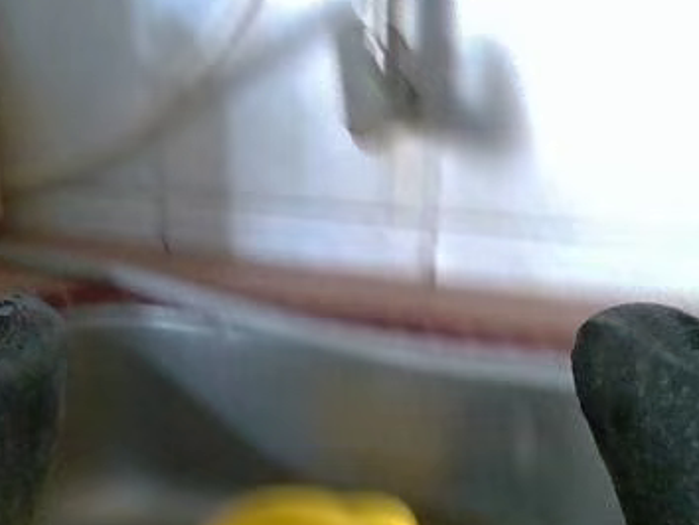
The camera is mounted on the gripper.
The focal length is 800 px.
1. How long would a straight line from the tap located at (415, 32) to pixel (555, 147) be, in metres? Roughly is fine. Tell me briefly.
The tap located at (415, 32) and pixel (555, 147) are 0.10 metres apart.
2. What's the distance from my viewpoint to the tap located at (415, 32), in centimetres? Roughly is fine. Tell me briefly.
The camera sees the tap located at (415, 32) at a depth of 46 centimetres.
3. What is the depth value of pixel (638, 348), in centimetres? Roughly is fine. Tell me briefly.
Pixel (638, 348) appears at a camera distance of 9 centimetres.
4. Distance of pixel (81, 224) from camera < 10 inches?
nope
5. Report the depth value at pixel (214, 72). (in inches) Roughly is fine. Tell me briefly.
Measured from the camera, pixel (214, 72) is 20 inches away.
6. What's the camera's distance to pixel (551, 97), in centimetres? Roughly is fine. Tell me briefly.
The range from the camera to pixel (551, 97) is 46 centimetres.
